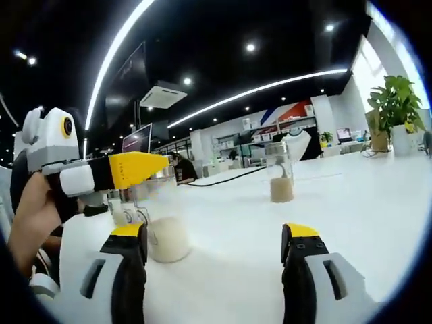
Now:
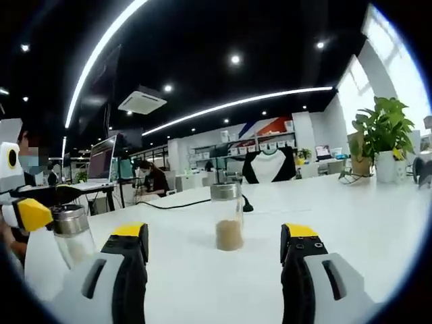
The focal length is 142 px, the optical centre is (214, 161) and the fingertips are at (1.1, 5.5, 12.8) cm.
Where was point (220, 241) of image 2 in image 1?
[275, 194]
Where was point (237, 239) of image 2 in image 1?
[289, 193]
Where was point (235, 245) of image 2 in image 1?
[288, 197]
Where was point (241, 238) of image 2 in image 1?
[292, 194]
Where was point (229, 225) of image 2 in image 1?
[282, 181]
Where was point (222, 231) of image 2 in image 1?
[276, 186]
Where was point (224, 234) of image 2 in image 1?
[278, 188]
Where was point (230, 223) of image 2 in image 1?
[283, 180]
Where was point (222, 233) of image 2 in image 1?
[276, 187]
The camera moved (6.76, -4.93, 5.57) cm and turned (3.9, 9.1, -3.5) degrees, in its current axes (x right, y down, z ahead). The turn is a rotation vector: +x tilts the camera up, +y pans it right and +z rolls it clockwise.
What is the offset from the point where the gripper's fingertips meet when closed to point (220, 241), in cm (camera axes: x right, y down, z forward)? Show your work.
Same point in image 1: (275, 194)
Lens distortion: too large to triangulate
Depth by eye ≈ 23.0 cm
Right of the camera ≈ 1.1 cm
Down from the camera ≈ 14.6 cm
From the fingertips = (right, down, depth) - fingertips = (1.1, 14.6, 23.0) - (1.1, 5.5, 12.8) = (0.0, 9.1, 10.2) cm
Between the fingers? no
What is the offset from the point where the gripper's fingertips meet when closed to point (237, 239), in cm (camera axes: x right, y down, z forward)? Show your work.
Same point in image 1: (289, 193)
Lens distortion: too large to triangulate
Depth by eye ≈ 22.4 cm
Right of the camera ≈ 4.0 cm
Down from the camera ≈ 14.0 cm
From the fingertips = (right, down, depth) - fingertips = (4.0, 14.0, 22.4) - (1.1, 5.5, 12.8) = (2.9, 8.5, 9.6) cm
Between the fingers? no
